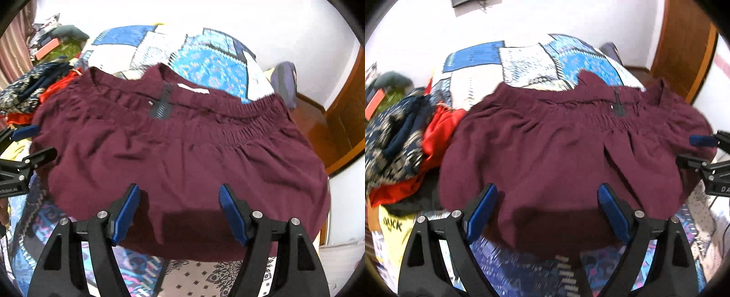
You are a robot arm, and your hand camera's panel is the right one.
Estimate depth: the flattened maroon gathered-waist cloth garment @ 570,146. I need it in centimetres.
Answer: 15.1 cm
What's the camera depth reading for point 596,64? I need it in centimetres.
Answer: 37.7 cm
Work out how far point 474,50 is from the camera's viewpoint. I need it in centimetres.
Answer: 37.1 cm
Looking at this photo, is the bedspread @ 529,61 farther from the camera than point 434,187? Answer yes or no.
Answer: yes
